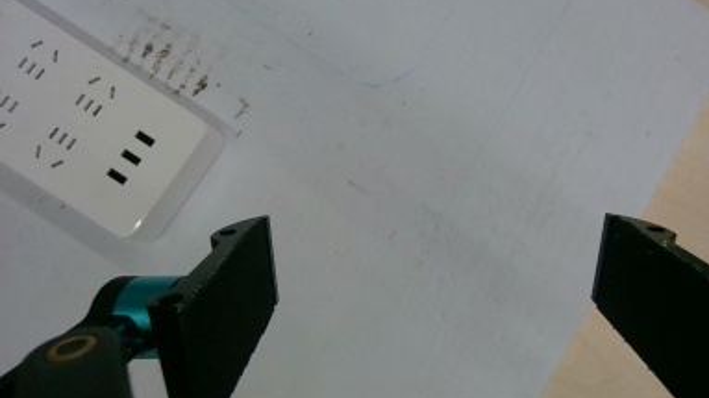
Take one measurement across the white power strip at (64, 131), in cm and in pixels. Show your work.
Actual size ≈ 8.4 cm
Opposite edges: (33, 181), (109, 62)
Size in the image = √((109 - 33)² + (181 - 62)²) = 141 px
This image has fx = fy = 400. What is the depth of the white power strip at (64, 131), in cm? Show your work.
Distance from the camera = focal length · actual size / size in the image = 400 · 8.4 / 141 = 23.8 cm
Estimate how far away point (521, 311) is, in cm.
27.2
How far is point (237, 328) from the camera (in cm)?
8.1
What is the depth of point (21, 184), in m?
0.264
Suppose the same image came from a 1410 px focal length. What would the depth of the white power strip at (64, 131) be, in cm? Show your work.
Distance from the camera = focal length · actual size / size in the image = 1410 · 8.4 / 141 = 84.0 cm
